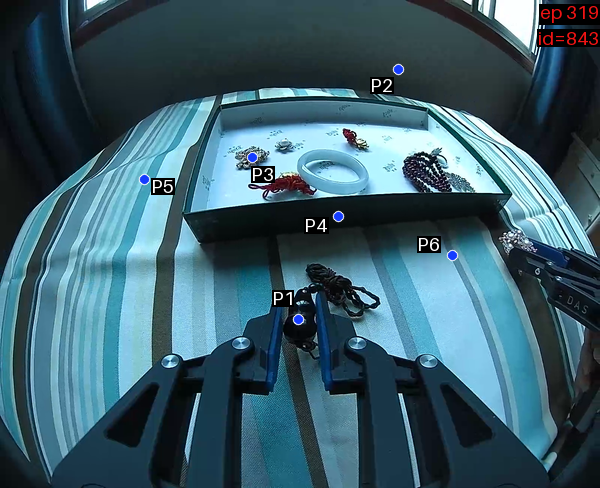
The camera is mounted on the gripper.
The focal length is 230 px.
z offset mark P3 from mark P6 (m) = 0.055
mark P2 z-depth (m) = 0.463
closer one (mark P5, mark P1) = mark P1
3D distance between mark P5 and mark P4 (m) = 0.230
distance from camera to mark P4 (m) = 0.169
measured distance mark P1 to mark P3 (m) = 0.180
